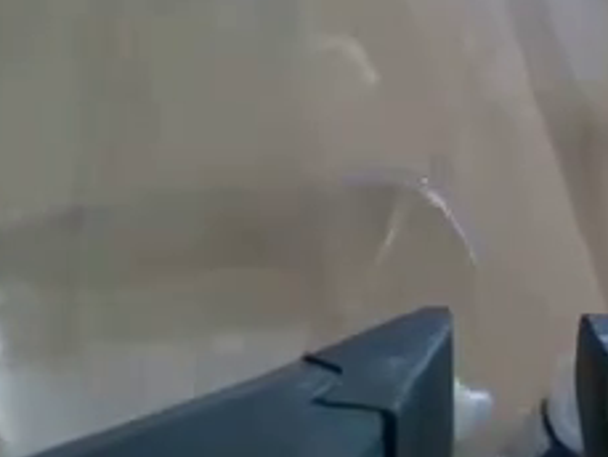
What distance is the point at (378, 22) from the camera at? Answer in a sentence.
The distance between the lens and the point at (378, 22) is 31.2 centimetres.
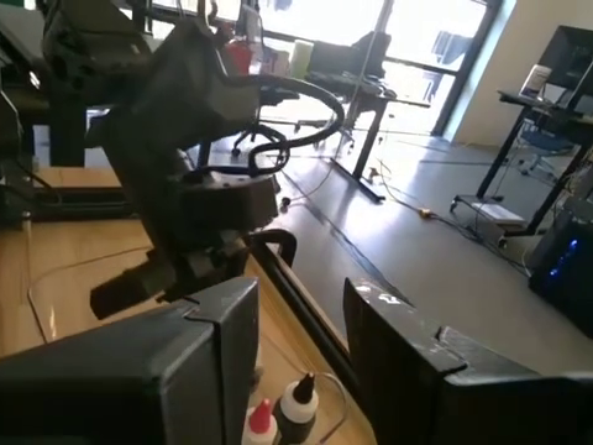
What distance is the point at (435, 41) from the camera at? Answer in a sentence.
The distance between the lens and the point at (435, 41) is 432.8 centimetres.
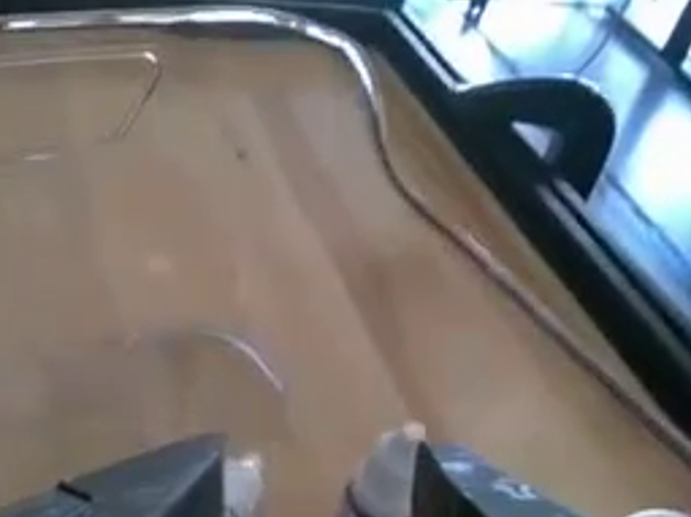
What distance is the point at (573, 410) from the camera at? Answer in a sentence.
The distance between the lens and the point at (573, 410) is 31.2 centimetres.
